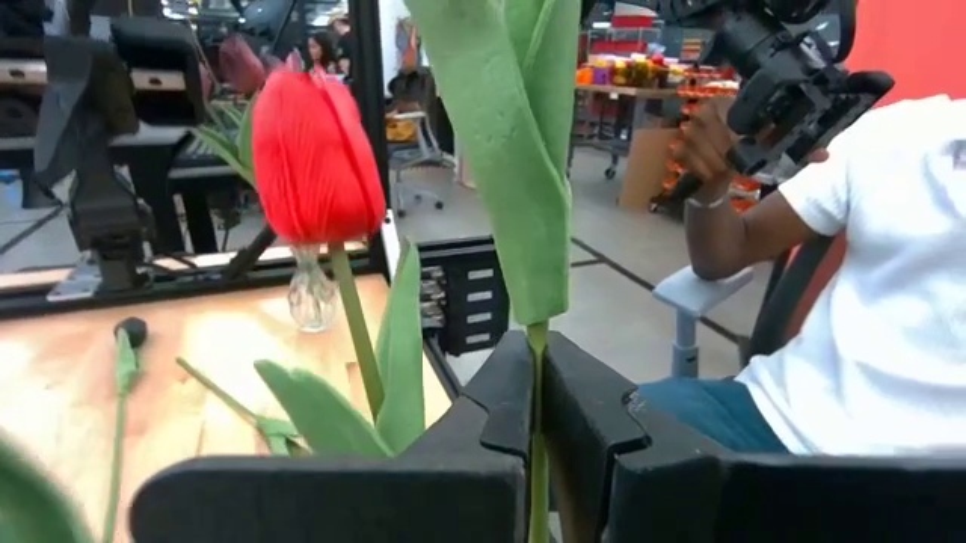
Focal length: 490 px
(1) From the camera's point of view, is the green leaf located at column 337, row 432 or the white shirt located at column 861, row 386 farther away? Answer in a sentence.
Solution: Comparing the white shirt located at column 861, row 386 with the green leaf located at column 337, row 432, the object at greater depth is the white shirt.
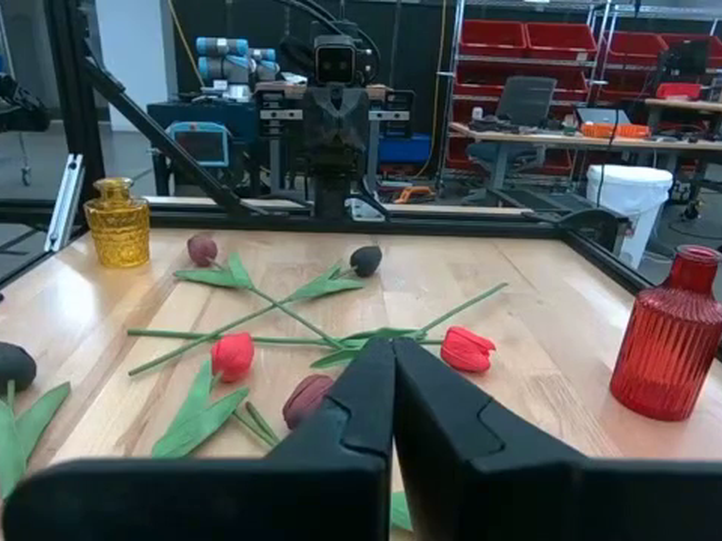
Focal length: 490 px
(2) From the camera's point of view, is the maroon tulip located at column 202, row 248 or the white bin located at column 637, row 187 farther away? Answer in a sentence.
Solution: Comparing the white bin located at column 637, row 187 with the maroon tulip located at column 202, row 248, the object at greater depth is the white bin.
